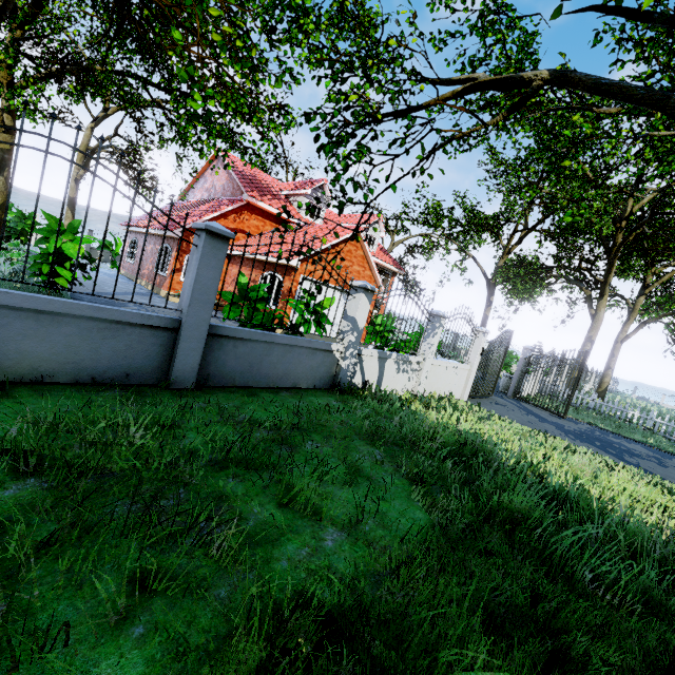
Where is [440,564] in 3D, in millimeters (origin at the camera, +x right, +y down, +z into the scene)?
(715, 1581, 2348)

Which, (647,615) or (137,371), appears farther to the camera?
(137,371)

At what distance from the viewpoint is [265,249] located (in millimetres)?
16484

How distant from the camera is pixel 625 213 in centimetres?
2008

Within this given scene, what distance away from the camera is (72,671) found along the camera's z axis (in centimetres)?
135

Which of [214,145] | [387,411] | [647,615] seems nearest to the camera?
[647,615]

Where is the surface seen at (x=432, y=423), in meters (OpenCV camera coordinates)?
(1.64, 1.48, 5.82)

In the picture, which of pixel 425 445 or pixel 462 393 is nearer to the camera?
pixel 425 445

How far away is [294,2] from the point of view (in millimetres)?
5258

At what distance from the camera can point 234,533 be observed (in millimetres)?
2324

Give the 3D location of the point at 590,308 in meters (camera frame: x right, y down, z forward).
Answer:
(15.96, -1.83, 21.33)

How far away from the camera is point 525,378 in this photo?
17.2 metres

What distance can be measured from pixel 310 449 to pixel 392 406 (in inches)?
134

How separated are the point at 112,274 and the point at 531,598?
2566 cm

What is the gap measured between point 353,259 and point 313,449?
14.3 m

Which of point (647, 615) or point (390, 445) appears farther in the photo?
point (390, 445)

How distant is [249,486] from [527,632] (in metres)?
2.20

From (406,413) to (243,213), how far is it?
16331 mm

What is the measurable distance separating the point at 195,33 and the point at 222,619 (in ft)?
34.6

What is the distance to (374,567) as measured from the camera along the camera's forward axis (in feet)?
7.70

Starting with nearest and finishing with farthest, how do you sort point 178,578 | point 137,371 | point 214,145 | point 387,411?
point 178,578, point 137,371, point 387,411, point 214,145

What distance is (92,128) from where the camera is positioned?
2328 centimetres

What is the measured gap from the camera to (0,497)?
6.83ft
